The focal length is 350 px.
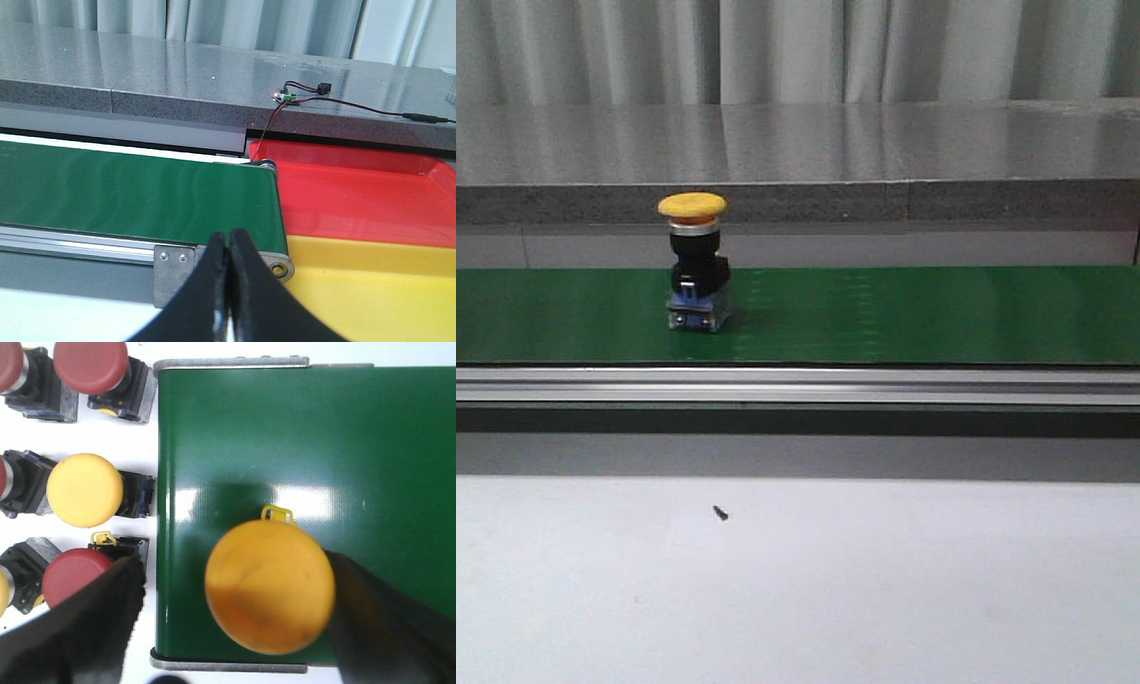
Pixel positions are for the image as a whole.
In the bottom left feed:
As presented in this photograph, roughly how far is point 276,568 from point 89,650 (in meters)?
0.055

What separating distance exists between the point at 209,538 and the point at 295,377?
0.094 m

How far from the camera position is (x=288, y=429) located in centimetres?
18.0

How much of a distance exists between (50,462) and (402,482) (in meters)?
0.218

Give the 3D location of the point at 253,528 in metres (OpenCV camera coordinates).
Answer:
(0.008, 0.011, 0.116)

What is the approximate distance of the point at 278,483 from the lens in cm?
18.0

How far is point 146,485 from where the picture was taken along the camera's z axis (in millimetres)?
227

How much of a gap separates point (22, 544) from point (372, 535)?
21.2cm

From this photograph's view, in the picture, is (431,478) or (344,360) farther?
(344,360)

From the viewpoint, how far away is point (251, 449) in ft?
0.594

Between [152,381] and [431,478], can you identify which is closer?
[431,478]

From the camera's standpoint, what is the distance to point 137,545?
0.227 m

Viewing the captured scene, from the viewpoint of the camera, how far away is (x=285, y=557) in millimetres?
108

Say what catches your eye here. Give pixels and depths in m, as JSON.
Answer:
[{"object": "domed cap", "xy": [270, 586], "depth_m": 0.107}]

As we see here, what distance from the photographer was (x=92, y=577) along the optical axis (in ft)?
0.580

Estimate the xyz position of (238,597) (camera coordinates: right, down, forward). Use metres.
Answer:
(0.003, 0.031, 0.108)

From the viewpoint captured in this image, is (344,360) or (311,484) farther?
(344,360)

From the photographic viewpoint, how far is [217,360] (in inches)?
7.09
